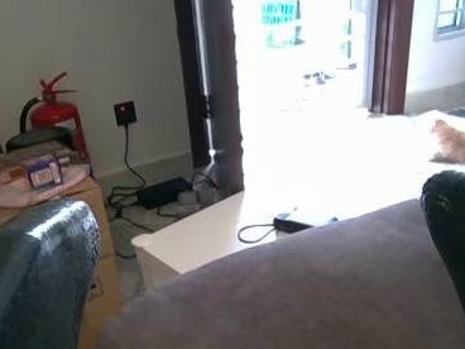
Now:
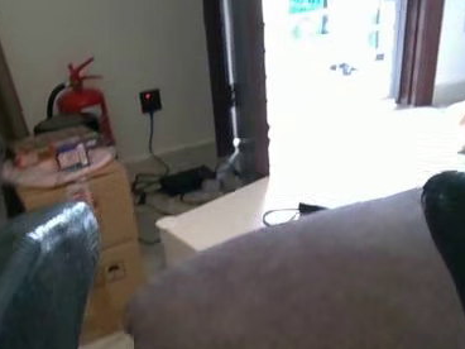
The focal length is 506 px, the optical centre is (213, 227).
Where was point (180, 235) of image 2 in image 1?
[155, 254]
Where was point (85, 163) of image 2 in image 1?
[58, 181]
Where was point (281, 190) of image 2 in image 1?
[255, 205]
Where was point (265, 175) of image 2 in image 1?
[240, 188]
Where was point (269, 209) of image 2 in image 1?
[245, 224]
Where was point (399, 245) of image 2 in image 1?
[370, 270]
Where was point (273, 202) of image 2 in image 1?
[249, 217]
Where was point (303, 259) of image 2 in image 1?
[275, 287]
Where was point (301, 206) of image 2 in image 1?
[276, 222]
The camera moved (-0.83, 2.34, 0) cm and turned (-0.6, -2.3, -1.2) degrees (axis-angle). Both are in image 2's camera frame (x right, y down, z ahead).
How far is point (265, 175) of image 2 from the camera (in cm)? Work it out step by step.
In image 1: (240, 188)
Lens distortion: small
Corrected for the turn = (240, 188) rotated by (0.6, 2.3, 1.2) degrees = (261, 183)
Parallax in y = 183 - 175 = 8 px, too small to triangulate
Depth: about 118.5 cm
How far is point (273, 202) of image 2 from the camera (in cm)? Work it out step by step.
In image 1: (249, 217)
Lens distortion: small
Corrected for the turn = (249, 217) rotated by (0.6, 2.3, 1.2) degrees = (270, 213)
Parallax in y = 213 - 202 = 11 px
Pixels from centre = 213 - 227 = -14 px
Depth = (focal length * move down - pixels from centre * move ahead) / parallax = (506 * 2.34 - (-14) * 0) / 11 = (1184.04 - 0) / 11 = 1184.04 / 11 = 107.6 cm
